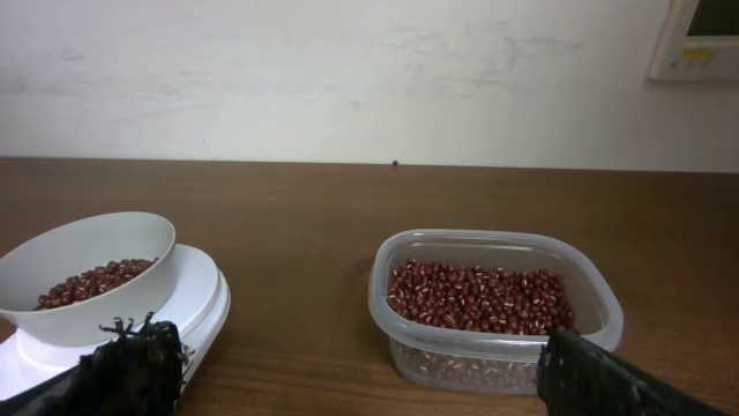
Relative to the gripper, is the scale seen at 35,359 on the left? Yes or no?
yes
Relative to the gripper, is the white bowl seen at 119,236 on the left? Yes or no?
yes
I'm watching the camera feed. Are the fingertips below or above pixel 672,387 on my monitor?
The fingertips appear above pixel 672,387 in the image.
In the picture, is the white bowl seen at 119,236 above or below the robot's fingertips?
The white bowl seen at 119,236 appears above the robot's fingertips in the picture.
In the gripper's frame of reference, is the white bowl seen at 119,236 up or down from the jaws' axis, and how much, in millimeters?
Go 88 millimeters down.
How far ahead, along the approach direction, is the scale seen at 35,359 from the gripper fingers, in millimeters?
Looks like 117 millimeters.
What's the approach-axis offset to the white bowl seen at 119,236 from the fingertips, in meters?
Approx. 0.213 meters.
